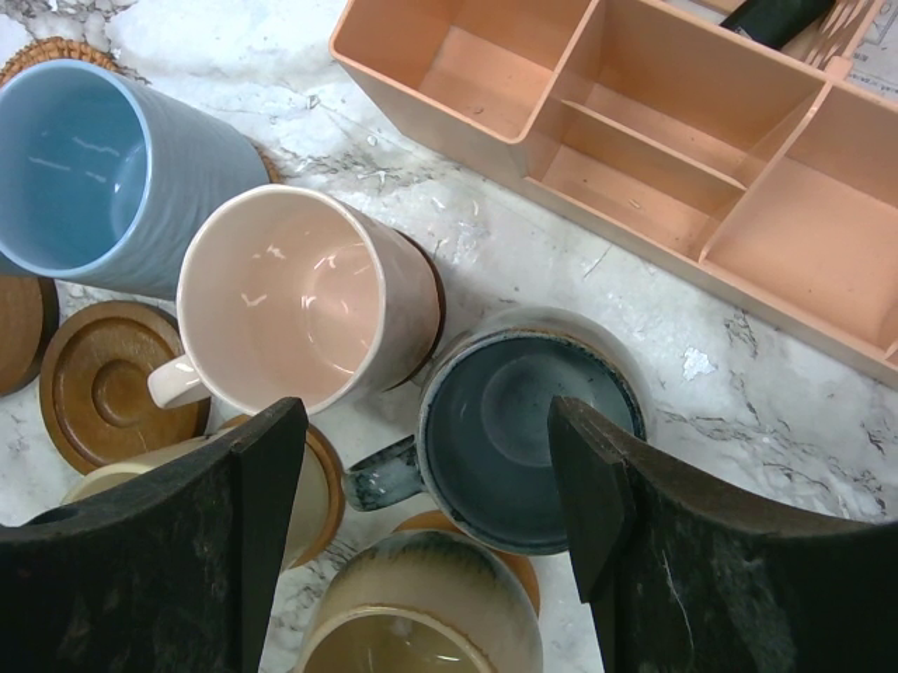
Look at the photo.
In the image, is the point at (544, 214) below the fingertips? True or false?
false
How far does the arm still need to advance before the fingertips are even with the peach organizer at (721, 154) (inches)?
5.6 inches
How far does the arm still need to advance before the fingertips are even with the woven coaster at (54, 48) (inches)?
10.4 inches
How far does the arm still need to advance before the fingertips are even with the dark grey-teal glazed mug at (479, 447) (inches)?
1.4 inches
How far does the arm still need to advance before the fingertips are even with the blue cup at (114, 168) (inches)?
7.3 inches
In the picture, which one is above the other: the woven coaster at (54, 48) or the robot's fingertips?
the woven coaster at (54, 48)
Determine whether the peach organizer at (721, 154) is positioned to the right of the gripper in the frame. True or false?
true
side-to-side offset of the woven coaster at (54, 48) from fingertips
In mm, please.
227 millimeters to the left
